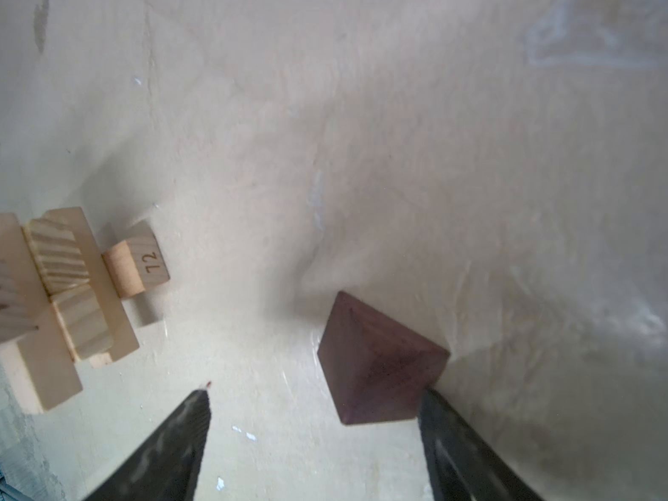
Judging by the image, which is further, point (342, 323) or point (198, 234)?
point (198, 234)

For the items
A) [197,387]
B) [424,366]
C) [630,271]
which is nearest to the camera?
[630,271]

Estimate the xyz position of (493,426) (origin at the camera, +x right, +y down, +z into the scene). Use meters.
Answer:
(0.049, 0.051, 0.093)

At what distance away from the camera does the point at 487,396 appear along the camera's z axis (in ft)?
0.300

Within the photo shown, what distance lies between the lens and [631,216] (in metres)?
0.069

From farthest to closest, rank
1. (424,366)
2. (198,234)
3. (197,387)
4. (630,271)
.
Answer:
(197,387) → (198,234) → (424,366) → (630,271)

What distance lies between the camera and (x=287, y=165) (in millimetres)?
102

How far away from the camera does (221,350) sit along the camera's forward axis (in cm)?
13.9

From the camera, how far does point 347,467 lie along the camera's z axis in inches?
4.77

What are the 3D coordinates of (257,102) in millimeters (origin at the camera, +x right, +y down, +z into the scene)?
(-28, -50, 101)

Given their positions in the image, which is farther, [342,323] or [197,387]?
[197,387]

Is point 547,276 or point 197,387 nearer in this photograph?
point 547,276

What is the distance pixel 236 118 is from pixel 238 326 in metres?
0.084

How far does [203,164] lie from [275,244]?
1.81 inches

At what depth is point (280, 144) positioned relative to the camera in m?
0.101

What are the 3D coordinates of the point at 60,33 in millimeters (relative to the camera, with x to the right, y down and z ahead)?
(-144, -107, 139)

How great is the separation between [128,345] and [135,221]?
6.0 centimetres

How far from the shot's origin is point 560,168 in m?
0.072

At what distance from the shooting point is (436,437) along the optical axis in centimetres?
8.6

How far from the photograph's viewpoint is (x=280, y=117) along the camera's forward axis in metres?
0.099

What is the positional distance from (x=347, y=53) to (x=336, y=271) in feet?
0.213

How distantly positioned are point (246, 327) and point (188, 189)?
6.4 centimetres

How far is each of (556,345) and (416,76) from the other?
0.078 metres
